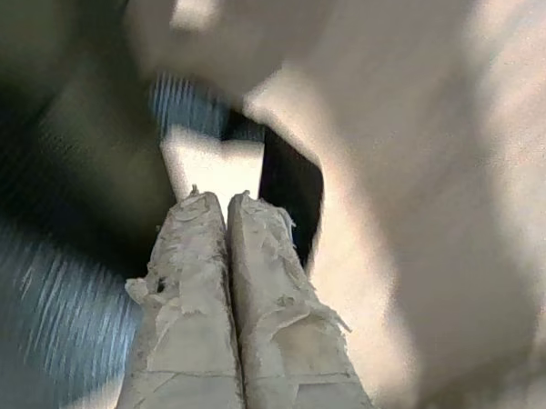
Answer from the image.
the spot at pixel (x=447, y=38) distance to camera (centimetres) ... 29
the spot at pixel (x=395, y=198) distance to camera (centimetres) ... 35
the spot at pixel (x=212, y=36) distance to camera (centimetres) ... 25
